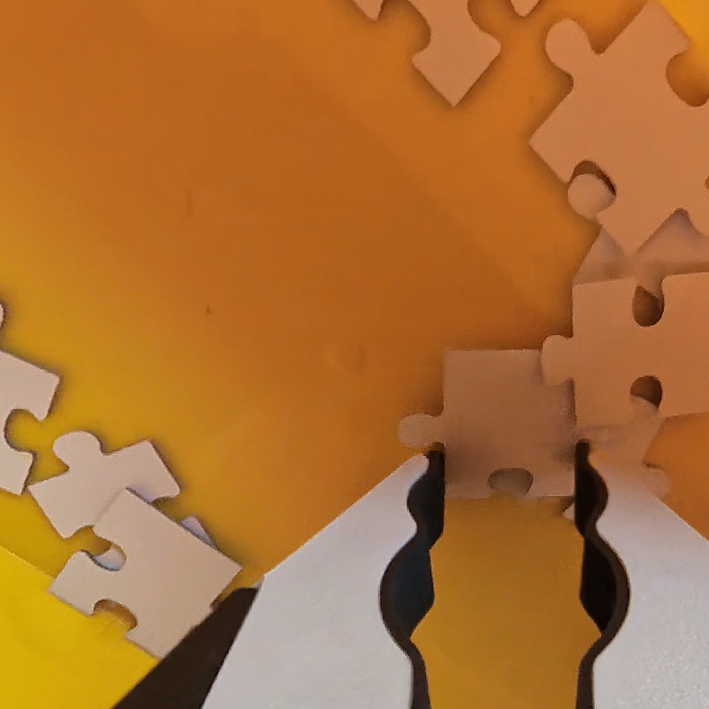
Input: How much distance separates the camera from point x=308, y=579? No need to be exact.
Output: Roughly 0.10m.
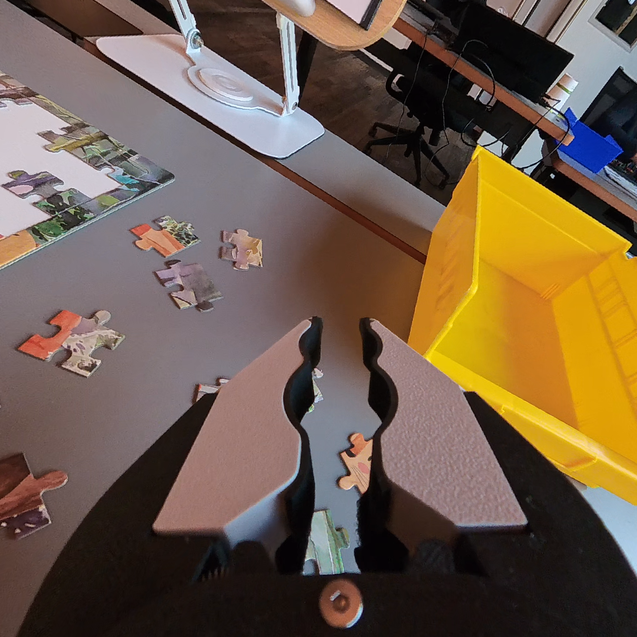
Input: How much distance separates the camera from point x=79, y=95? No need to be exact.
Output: Roughly 0.36m.
